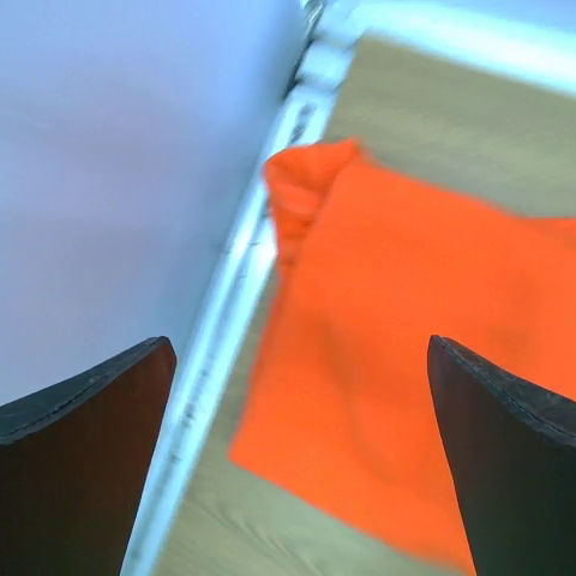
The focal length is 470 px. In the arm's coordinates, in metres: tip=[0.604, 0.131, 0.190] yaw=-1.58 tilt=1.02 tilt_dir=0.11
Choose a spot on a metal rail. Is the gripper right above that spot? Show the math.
Metal rail: at (225, 300)
Going straight down, the gripper lands at: (358, 348)
Gap right in the picture ≈ -0.093 m
Gap up in the picture ≈ 0.033 m
Picture right, in the arm's axes = (cos(yaw), sin(yaw)) = (cos(-1.58), sin(-1.58)) = (-0.009, -1.000)
Picture up, in the arm's axes = (-sin(yaw), cos(yaw)) = (1.000, -0.009)
Move = gap right × picture right + gap up × picture up = -0.093 × (-0.009, -1.000) + 0.033 × (1.000, -0.009) = (0.034, 0.093) m
Target = tip + move = (0.604, 0.131) + (0.034, 0.093) = (0.638, 0.224) m
Distance to move = √(0.034² + 0.093²) = 0.099 m
Lined up (within 0.02 m)? 0.099 ≥ 0.02, so no
